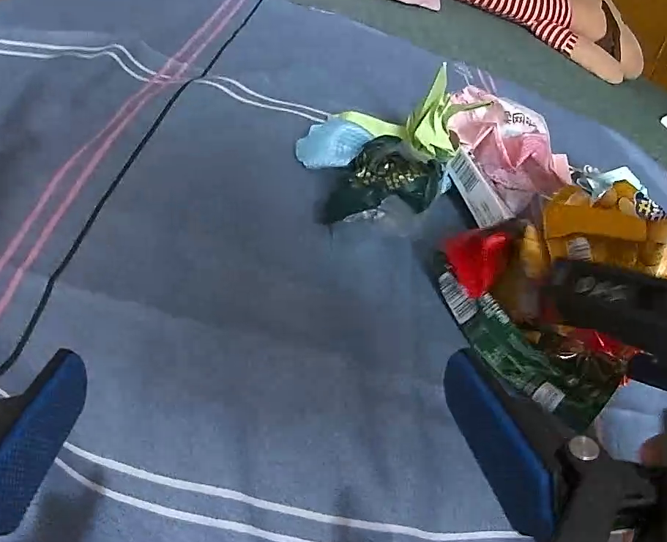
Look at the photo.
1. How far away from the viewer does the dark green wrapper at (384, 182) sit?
The dark green wrapper at (384, 182) lies at roughly 260 mm from the camera.
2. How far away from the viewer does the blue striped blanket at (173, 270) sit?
The blue striped blanket at (173, 270) lies at roughly 228 mm from the camera.
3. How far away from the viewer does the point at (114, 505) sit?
The point at (114, 505) lies at roughly 146 mm from the camera.
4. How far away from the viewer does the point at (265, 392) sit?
The point at (265, 392) lies at roughly 203 mm from the camera.
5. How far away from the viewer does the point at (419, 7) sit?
The point at (419, 7) lies at roughly 731 mm from the camera.
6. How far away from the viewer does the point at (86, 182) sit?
The point at (86, 182) lies at roughly 245 mm from the camera.
